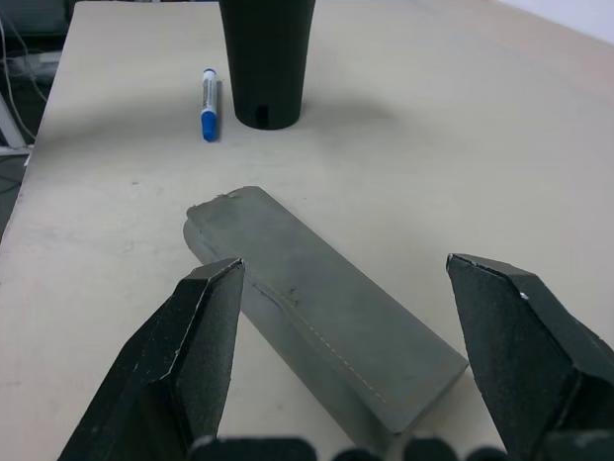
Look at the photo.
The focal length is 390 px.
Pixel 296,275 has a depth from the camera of 186 mm.
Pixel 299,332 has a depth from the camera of 162 mm.
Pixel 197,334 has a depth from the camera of 69 mm.
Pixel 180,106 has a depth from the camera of 337 mm.
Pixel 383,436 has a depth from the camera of 138 mm.
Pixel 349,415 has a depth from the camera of 150 mm.
